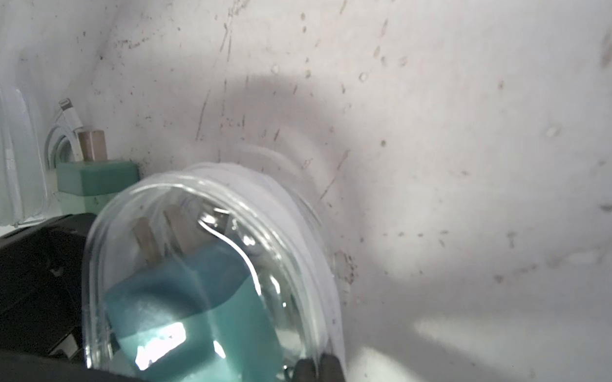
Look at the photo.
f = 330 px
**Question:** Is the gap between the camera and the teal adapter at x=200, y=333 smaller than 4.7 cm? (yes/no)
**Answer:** No

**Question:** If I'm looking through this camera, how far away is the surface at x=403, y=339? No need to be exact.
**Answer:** Estimated at 10 cm.

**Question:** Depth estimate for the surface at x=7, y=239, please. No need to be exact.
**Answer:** Somewhere near 13 cm.

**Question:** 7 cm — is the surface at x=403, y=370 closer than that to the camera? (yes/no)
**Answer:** No

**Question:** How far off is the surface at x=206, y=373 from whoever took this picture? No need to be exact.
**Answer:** 9 cm from the camera.

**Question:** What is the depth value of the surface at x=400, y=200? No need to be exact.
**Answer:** Close to 9 cm.

